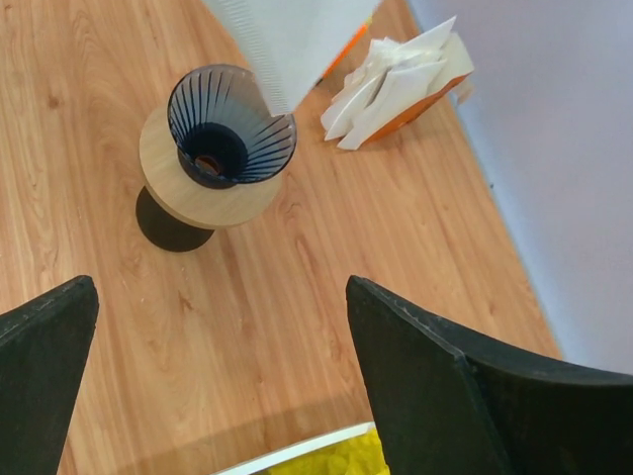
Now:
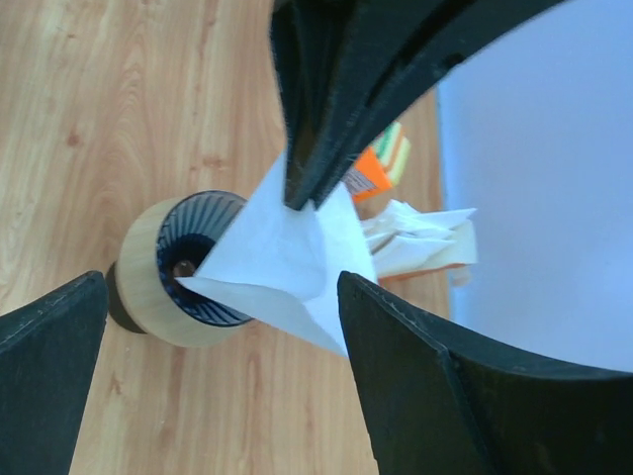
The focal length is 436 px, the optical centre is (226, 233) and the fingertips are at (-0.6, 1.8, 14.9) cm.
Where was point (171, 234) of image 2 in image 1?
[181, 129]
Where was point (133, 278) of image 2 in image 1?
[163, 179]
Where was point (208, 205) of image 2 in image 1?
[202, 85]
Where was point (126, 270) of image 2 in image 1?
[153, 174]
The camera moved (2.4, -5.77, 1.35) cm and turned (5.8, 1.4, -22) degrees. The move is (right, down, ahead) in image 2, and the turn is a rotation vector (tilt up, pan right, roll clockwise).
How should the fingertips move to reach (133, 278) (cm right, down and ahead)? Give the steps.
Match in image 1: (163, 179)
Lens distortion: small
With the camera's turn undone = (163, 179) rotated by (-5.8, -1.4, 22) degrees = (169, 201)
Parallax in y = 201 - 278 = -77 px
Pixels from centre = 201 - 233 = -32 px
Depth = (focal length * move down - pixels from centre * move ahead) / parallax = (436 * (-5.77) - (-32) * 1.35) / (-77) = (-2515.72 - (-43.2)) / (-77) = -2472.52 / (-77) = 32.1 cm
Right of the camera = (x - centre x) * depth / focal length = (133 - 226) * 32.1 / 436 = -6.8 cm
Down from the camera = (y - centre y) * depth / focal length = (278 - 233) * 32.1 / 436 = 3.3 cm
Offset = (right, down, depth) - fingertips = (-6.8, 3.3, 32.1) - (-0.6, 1.8, 14.9) = (-6.2, 1.5, 17.2) cm
Between the fingers? no
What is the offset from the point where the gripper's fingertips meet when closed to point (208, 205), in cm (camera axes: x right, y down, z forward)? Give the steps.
Match in image 1: (202, 85)
Lens distortion: small
With the camera's turn undone = (202, 85) rotated by (-5.8, -1.4, 22) degrees = (240, 131)
Parallax in y = 131 - 205 = -74 px
Pixels from centre = 131 - 233 = -102 px
Depth = (focal length * move down - pixels from centre * move ahead) / parallax = (436 * (-5.77) - (-102) * 1.35) / (-74) = (-2515.72 - (-137.7)) / (-74) = -2378.02 / (-74) = 32.1 cm
Right of the camera = (x - centre x) * depth / focal length = (208 - 226) * 32.1 / 436 = -1.3 cm
Down from the camera = (y - centre y) * depth / focal length = (205 - 233) * 32.1 / 436 = -2.1 cm
Offset = (right, down, depth) - fingertips = (-1.3, -2.1, 32.1) - (-0.6, 1.8, 14.9) = (-0.7, -3.9, 17.2) cm
Between the fingers? no
